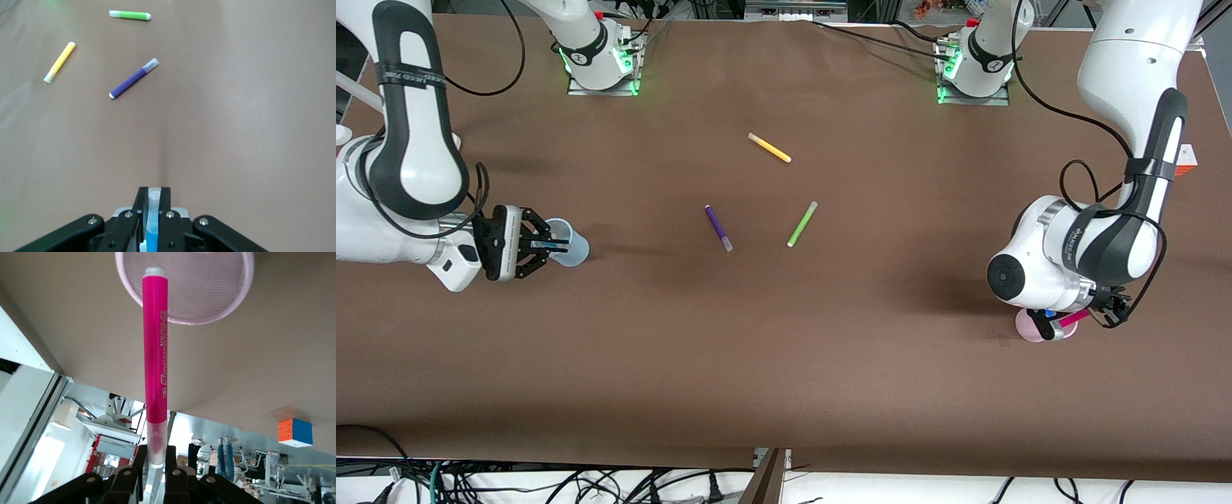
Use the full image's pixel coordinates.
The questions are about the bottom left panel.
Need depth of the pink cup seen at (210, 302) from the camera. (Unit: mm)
Roughly 178 millimeters.
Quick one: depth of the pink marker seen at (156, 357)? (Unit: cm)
It's 11.8 centimeters away.
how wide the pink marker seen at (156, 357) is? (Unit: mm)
I'd say 14 millimeters.
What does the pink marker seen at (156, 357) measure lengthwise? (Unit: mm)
Probably 129 millimeters.
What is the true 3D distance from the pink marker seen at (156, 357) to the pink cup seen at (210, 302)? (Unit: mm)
93 millimeters or so.
